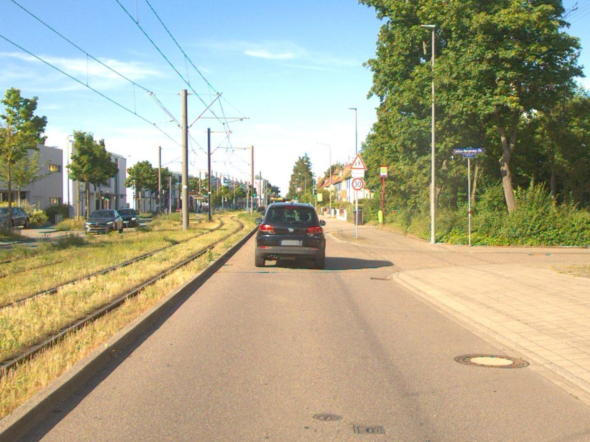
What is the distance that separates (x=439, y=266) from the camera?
20.5 m

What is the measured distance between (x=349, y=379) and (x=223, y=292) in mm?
7155

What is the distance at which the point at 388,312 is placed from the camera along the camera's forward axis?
11.8 m

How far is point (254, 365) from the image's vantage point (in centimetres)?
764

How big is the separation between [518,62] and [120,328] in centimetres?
2586

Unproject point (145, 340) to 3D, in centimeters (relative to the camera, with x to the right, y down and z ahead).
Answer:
(-173, 131, 896)

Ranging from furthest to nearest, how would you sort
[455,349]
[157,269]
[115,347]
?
1. [157,269]
2. [455,349]
3. [115,347]

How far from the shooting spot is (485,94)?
3076cm

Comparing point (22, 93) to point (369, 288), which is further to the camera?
point (22, 93)

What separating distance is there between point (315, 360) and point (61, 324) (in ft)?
12.2

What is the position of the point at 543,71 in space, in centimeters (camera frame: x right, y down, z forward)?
(981, -565, 3002)

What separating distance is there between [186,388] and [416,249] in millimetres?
22748

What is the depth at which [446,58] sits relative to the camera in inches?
1183

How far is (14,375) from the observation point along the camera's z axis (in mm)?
6762

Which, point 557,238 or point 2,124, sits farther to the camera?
point 2,124

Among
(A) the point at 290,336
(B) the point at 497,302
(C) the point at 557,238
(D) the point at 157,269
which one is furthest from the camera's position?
(C) the point at 557,238

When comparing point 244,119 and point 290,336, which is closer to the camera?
point 290,336

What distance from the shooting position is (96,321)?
32.8 feet

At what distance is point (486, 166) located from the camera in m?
37.4

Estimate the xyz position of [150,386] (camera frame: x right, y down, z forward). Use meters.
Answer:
(-1.26, 1.37, 6.77)

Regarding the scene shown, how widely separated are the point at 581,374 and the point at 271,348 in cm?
329

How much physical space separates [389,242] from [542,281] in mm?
17510

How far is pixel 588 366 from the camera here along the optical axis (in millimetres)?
7677
